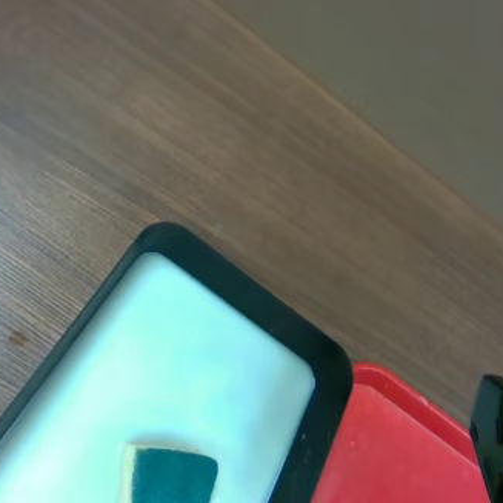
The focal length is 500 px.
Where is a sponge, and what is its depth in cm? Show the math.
Location: (169, 473)
Edge pixels: (125, 473), (214, 478)
Apparent size = sqrt((214 - 125)**2 + (478 - 473)**2) = 89 px
Physical size ~ 5.3 cm
Distance from the camera = focal length * physical size / apparent size = 500 * 5.3 / 89 = 29.8 cm
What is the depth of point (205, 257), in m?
0.39
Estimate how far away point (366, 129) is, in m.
0.54
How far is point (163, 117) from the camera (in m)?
0.43
